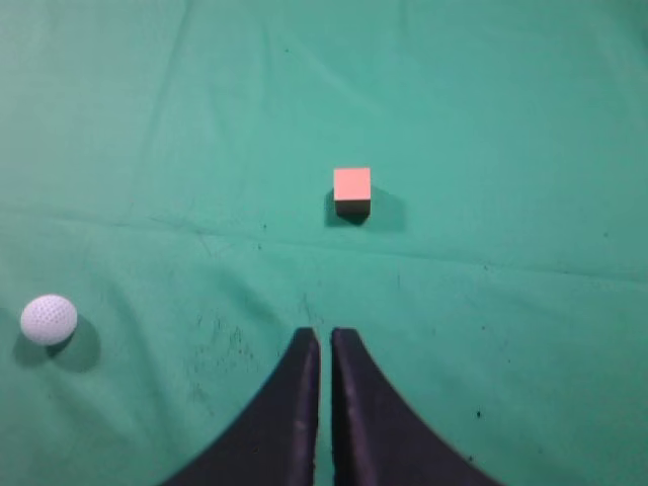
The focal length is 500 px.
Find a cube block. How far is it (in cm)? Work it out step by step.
Position in the image: (353, 186)
Edge pixels: (352, 168), (352, 214)
Size in the image = 214 - 168 = 46 px
Actual size ≈ 4.0 cm
Distance = focal length · actual size / size in the image = 500 · 4.0 / 46 = 43.5 cm
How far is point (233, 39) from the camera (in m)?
0.55
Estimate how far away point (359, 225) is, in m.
0.44
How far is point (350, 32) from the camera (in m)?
0.54
